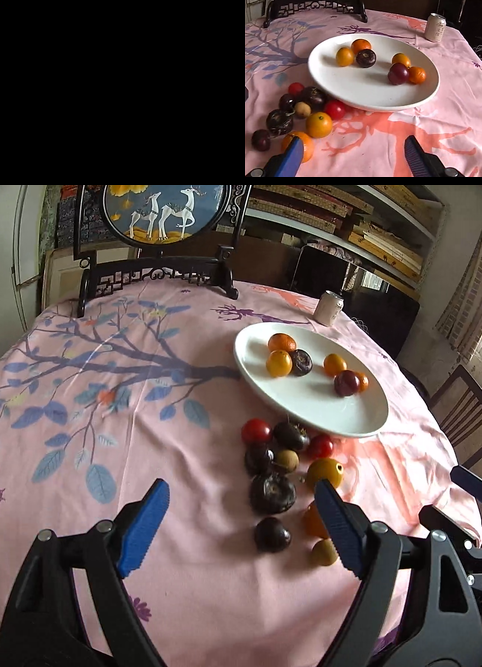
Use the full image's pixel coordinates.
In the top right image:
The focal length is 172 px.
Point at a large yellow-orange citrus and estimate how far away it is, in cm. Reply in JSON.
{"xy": [318, 124], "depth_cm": 21.1}
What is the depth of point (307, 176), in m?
0.18
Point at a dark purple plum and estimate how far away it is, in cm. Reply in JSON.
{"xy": [365, 57], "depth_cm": 34.2}
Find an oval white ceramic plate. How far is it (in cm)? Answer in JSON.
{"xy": [424, 96], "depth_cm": 27.3}
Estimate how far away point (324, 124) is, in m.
0.21
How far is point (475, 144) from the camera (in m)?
0.22
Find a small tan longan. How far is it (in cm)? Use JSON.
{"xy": [302, 109], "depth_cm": 24.2}
